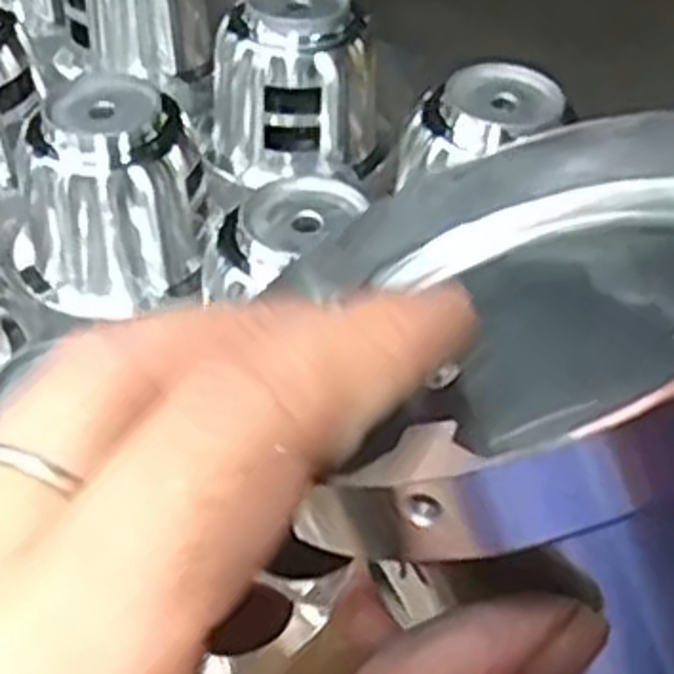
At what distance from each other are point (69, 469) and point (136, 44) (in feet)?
1.528

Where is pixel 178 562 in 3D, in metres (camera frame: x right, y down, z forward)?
(-0.016, 0.023, 0.113)

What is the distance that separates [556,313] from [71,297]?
0.284 meters

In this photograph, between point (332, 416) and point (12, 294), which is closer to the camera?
point (332, 416)

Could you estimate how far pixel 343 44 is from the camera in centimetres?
48.8

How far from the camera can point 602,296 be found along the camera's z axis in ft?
0.660

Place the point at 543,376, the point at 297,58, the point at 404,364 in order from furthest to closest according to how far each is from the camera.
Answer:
the point at 297,58 > the point at 543,376 > the point at 404,364

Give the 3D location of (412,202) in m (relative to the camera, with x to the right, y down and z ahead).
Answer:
(0.014, -0.025, 0.206)

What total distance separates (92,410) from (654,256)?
0.338 ft

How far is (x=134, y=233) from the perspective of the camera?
440 millimetres

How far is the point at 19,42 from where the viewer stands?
0.493 m

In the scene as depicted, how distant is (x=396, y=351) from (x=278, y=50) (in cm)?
36.7

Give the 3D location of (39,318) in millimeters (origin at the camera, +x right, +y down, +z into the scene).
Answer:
(-121, -7, 447)

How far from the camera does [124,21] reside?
0.555 meters

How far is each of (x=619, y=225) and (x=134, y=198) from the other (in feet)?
0.896

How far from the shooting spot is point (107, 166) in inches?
16.58

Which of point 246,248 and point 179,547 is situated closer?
point 179,547

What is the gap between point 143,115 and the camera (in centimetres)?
42.6

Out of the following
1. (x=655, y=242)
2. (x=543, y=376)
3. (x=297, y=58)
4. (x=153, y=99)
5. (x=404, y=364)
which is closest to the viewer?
(x=404, y=364)

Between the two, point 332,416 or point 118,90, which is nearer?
point 332,416

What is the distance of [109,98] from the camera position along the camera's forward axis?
0.430 metres

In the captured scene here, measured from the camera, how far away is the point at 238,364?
12.4 centimetres

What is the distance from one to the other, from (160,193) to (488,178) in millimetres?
252
